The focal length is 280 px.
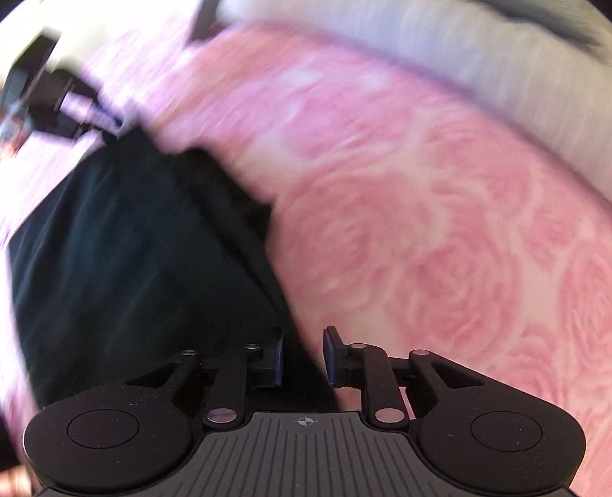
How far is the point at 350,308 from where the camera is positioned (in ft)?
0.644

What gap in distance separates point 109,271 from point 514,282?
0.357 m

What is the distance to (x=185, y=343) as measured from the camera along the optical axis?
0.176 metres

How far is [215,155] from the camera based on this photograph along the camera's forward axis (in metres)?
0.259

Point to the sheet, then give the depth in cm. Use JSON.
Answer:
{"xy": [439, 229], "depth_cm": 20.1}

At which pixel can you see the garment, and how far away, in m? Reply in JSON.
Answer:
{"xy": [134, 249], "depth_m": 0.226}

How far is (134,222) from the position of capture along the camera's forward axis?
23.5 centimetres

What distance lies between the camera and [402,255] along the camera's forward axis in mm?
200

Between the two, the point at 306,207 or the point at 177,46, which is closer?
the point at 306,207

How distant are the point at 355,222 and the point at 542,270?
16.4cm

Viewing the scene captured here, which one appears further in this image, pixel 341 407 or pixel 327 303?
pixel 327 303

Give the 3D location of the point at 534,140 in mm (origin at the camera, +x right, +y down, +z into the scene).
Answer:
(222, -125, 195)

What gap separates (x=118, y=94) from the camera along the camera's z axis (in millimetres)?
372

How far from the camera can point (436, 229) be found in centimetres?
20.1

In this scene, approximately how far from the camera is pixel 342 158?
0.233m

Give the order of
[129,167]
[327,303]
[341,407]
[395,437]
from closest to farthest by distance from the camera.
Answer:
1. [395,437]
2. [341,407]
3. [327,303]
4. [129,167]

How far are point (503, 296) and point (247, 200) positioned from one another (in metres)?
0.221

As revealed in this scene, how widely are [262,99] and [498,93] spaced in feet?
0.814

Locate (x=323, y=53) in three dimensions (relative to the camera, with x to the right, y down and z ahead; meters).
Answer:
(0.017, -0.269, 0.285)
